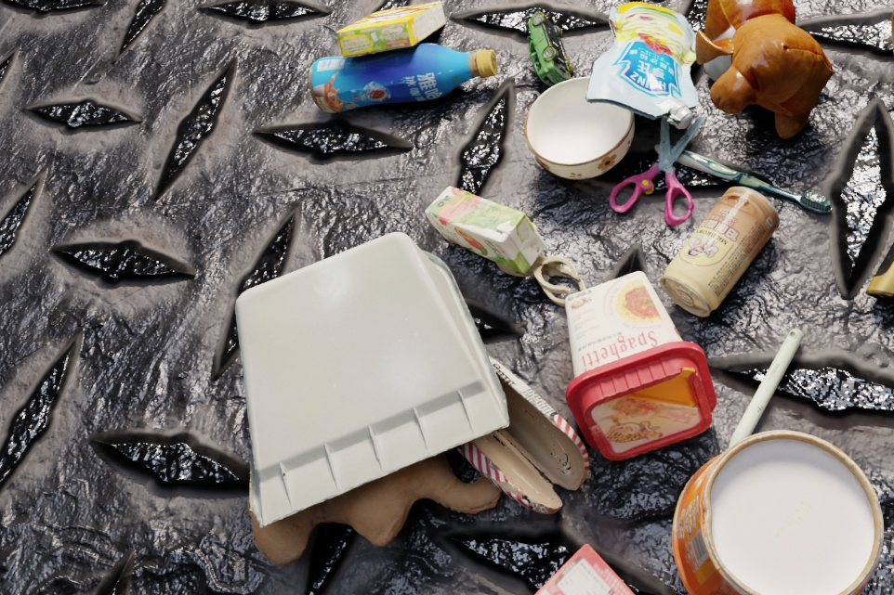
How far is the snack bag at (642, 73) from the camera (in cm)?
88.0
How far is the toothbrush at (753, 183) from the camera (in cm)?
84.0
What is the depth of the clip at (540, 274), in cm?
83.4
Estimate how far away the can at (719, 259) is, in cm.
78.1
